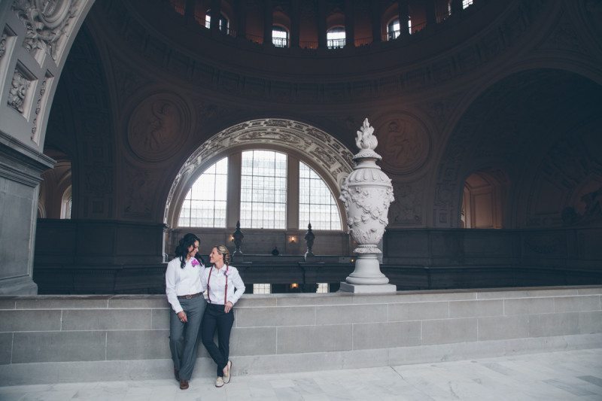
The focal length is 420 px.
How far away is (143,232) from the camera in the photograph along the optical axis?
1561cm

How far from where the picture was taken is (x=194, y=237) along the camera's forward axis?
17.6 ft

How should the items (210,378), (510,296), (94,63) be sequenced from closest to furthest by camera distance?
(210,378) → (510,296) → (94,63)

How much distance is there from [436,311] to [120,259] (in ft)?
38.7

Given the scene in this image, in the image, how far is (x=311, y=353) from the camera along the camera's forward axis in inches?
226

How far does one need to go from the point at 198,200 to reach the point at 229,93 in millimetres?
7983

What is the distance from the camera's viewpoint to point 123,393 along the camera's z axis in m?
4.80

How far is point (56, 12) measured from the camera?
6.57 m

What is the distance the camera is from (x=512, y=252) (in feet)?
59.3

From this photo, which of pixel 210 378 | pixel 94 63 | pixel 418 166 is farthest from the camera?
pixel 418 166

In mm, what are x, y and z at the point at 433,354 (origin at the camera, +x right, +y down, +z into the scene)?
(1941, 2267, 6164)

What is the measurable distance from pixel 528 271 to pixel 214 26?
53.7 feet

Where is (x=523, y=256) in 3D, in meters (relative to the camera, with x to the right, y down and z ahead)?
(9.42, 2.36, 17.77)

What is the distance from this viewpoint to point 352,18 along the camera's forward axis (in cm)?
1917

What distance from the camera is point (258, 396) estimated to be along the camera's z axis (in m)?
4.76

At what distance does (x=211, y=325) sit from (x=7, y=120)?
3979 millimetres

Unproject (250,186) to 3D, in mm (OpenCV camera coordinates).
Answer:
(-2963, -834, 24469)

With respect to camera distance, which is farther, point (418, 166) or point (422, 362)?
point (418, 166)

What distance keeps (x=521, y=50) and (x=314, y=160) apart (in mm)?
12672

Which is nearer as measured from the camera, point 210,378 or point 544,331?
point 210,378

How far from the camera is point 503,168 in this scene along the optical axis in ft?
60.4

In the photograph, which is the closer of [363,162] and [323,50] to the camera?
[363,162]

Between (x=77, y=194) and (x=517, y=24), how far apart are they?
15680 millimetres
